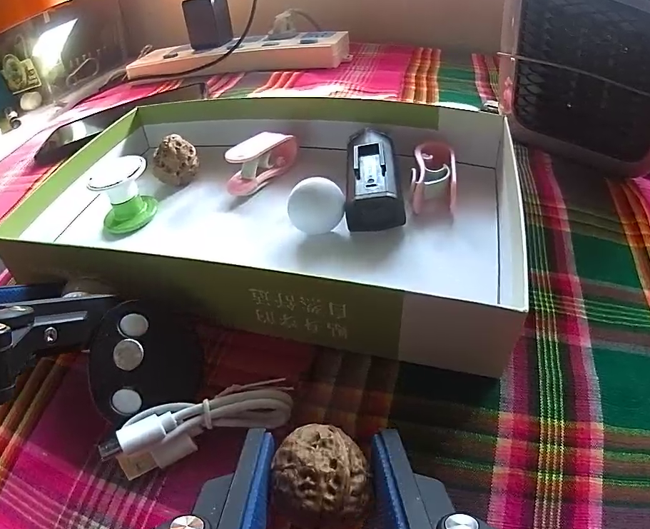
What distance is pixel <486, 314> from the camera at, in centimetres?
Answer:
12.0 centimetres
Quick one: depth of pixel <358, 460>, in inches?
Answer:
4.1 inches
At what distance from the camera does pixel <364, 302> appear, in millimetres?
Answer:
132 millimetres
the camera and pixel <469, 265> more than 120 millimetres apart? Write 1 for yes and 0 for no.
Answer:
1
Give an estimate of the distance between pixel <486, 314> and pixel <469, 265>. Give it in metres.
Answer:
0.064 metres
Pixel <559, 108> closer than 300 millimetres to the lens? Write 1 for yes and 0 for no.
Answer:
1
